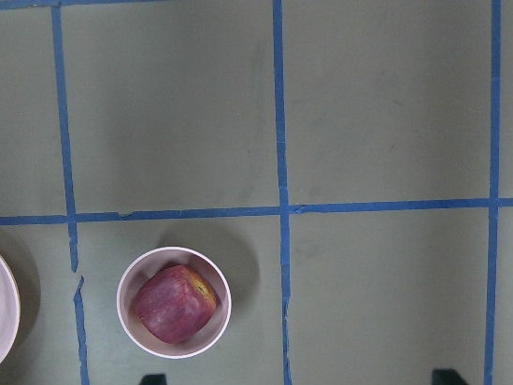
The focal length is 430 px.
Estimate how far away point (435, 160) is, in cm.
48.7
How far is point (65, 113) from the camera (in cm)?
48.8
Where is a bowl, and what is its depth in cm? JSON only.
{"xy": [157, 259], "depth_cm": 48.4}
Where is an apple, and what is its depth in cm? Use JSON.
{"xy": [174, 304], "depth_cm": 45.6}
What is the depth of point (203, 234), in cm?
50.3
